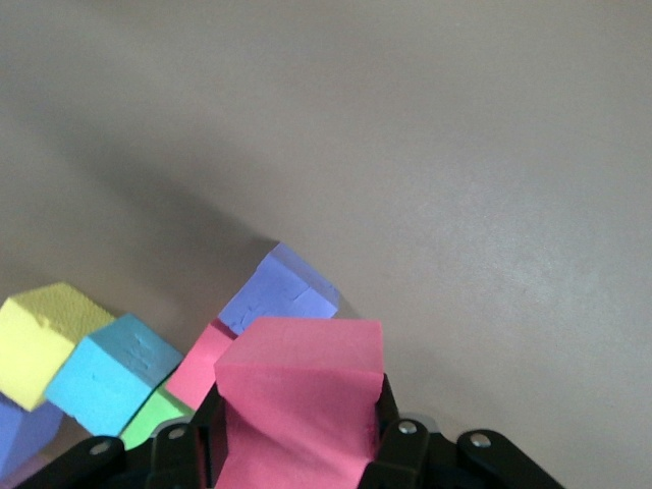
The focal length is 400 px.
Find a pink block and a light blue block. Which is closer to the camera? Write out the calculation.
Pink block: pixel (300, 381), depth ~ 13.4 cm
Light blue block: pixel (118, 364), depth ~ 28.0 cm
Comparison: 13.4 < 28.0
Closer to the camera: pink block
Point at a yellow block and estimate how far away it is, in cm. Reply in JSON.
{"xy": [44, 321], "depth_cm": 28.3}
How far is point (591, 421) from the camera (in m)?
0.330
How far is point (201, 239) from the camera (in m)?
0.327
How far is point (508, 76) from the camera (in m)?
0.302
